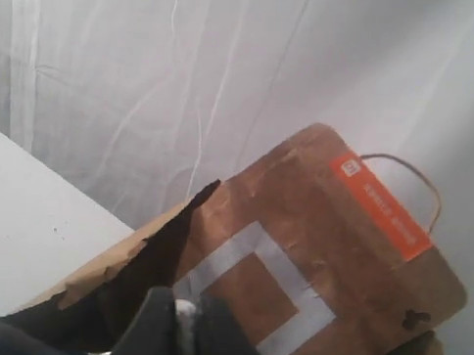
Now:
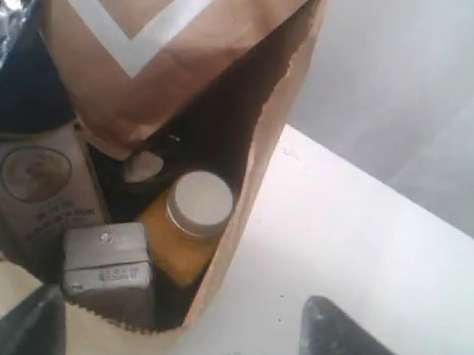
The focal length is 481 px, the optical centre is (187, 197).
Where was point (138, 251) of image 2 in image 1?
out of view
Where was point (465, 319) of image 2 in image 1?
out of view
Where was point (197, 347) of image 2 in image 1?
out of view
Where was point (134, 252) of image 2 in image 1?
out of view
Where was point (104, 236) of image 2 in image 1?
out of view
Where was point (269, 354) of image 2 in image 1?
out of view
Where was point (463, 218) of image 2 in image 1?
out of view
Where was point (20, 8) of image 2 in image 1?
out of view
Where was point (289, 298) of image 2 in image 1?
out of view
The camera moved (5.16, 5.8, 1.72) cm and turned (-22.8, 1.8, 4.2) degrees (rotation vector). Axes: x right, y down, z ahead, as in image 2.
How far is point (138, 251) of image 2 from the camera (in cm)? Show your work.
Same point in image 1: out of view, so can't triangulate
Depth ≈ 25.5 cm
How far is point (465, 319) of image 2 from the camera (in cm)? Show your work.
Same point in image 1: out of view, so can't triangulate
Depth ≈ 47.4 cm
